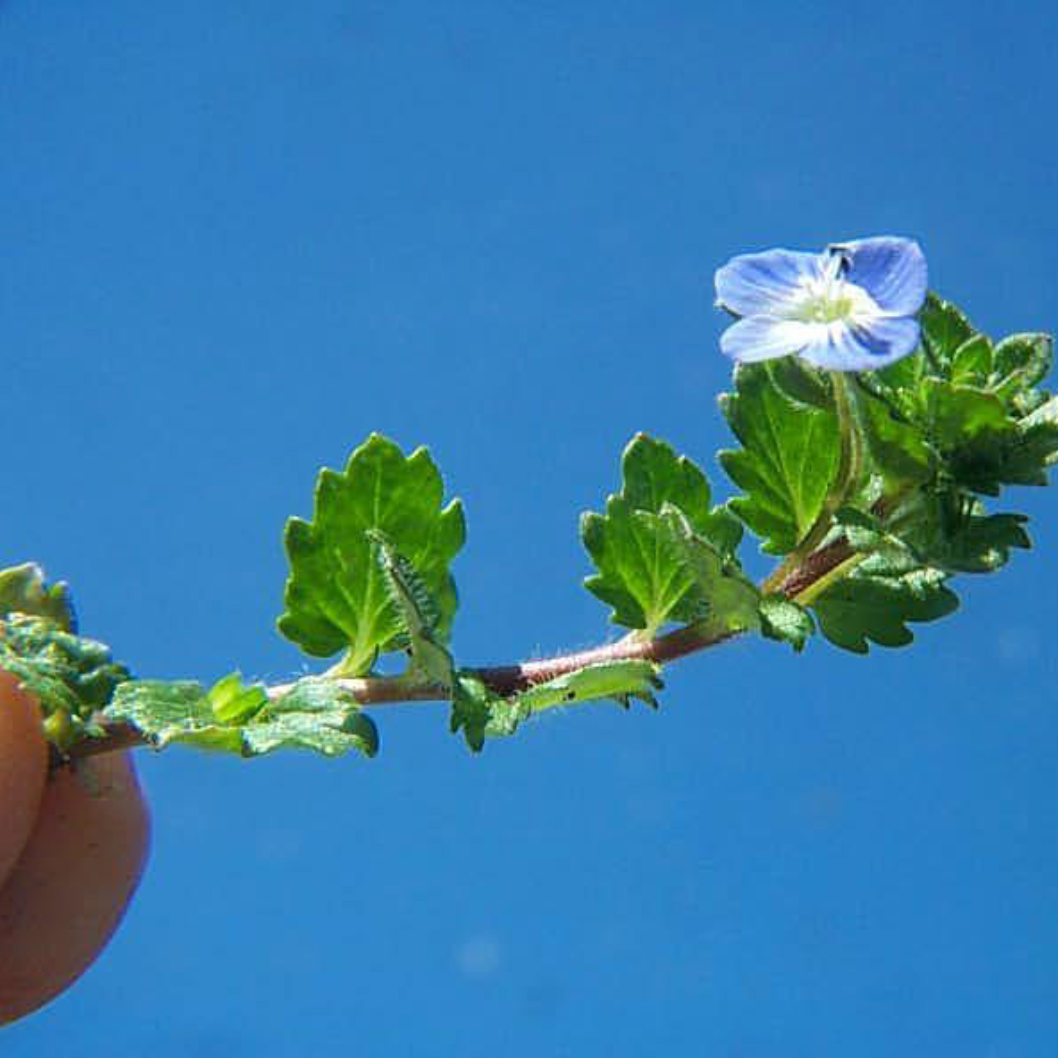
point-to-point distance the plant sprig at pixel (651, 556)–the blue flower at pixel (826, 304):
1.7 cm
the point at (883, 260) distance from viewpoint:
8.9 cm
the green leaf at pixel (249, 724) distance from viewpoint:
9.4 cm
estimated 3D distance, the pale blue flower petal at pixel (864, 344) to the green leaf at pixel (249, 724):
3.6 cm
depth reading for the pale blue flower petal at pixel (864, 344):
8.5 cm
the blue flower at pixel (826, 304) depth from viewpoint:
8.8 cm
